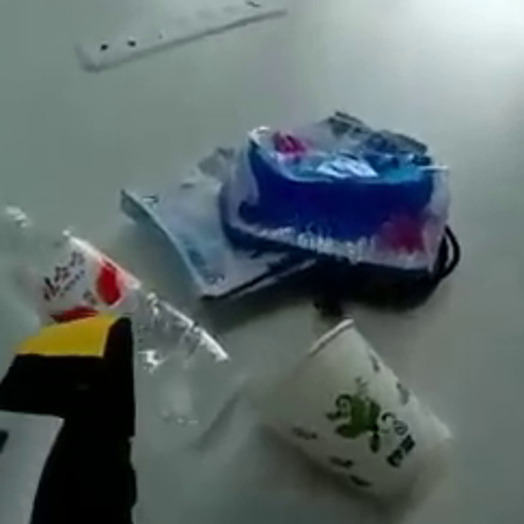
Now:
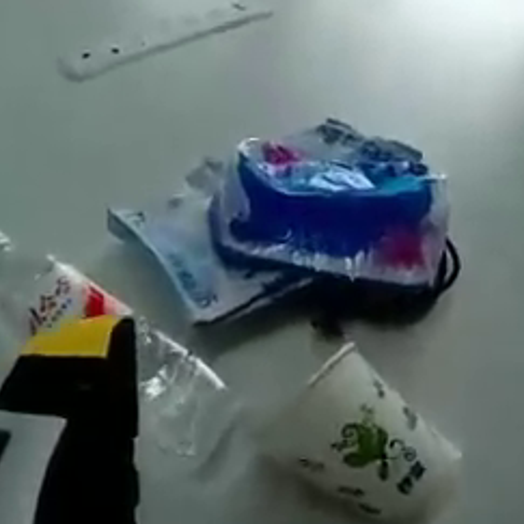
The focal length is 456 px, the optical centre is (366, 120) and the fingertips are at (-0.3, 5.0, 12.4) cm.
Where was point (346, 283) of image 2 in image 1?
[348, 266]
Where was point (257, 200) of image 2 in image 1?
[266, 185]
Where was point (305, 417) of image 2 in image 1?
[302, 388]
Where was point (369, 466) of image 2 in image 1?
[361, 437]
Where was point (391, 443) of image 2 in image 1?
[383, 416]
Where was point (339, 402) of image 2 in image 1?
[335, 374]
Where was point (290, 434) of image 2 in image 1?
[287, 404]
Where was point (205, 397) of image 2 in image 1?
[209, 367]
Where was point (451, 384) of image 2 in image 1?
[448, 367]
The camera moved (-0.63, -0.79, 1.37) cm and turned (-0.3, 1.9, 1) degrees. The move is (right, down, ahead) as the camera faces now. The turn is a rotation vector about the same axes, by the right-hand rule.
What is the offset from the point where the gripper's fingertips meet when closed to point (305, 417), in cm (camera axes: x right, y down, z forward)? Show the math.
Match in image 1: (302, 388)
Lens distortion: too large to triangulate
Depth ≈ 16.3 cm
Right of the camera ≈ -2.6 cm
Down from the camera ≈ 12.6 cm
Offset = (right, down, depth) - fingertips = (-2.6, 12.6, 16.3) - (-0.3, 5.0, 12.4) = (-2.3, 7.6, 3.9) cm
Between the fingers? no
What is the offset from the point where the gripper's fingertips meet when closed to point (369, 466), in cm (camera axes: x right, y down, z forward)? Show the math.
Match in image 1: (361, 437)
Lens distortion: too large to triangulate
Depth ≈ 15.4 cm
Right of the camera ≈ 0.1 cm
Down from the camera ≈ 14.8 cm
Offset = (right, down, depth) - fingertips = (0.1, 14.8, 15.4) - (-0.3, 5.0, 12.4) = (0.4, 9.8, 3.0) cm
Between the fingers? no
